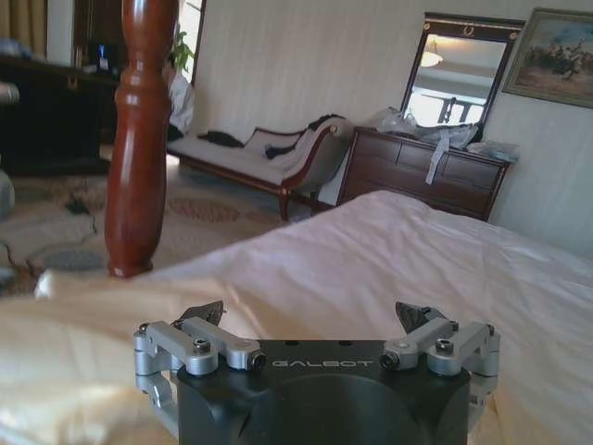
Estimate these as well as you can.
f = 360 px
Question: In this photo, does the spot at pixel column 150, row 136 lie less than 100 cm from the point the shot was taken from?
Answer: Yep.

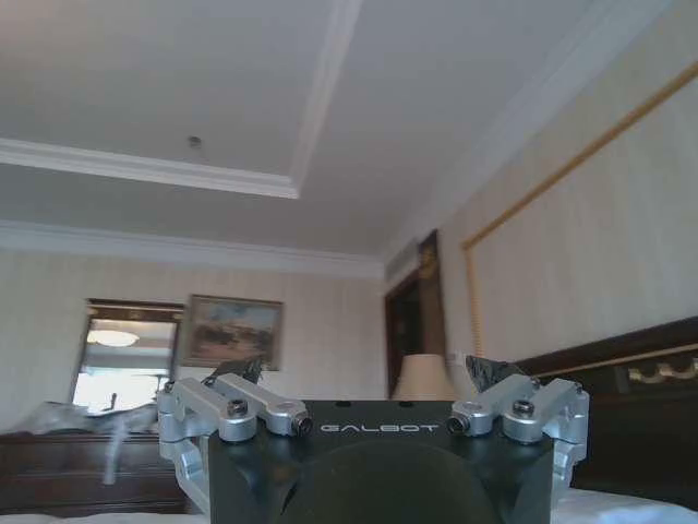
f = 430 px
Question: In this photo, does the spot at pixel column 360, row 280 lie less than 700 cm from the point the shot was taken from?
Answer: Yep.

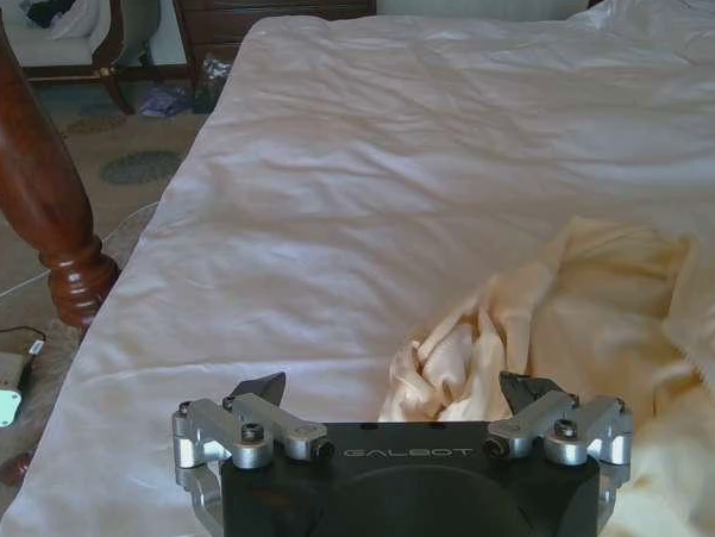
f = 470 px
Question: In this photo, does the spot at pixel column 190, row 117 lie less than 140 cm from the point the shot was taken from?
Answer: Nope.

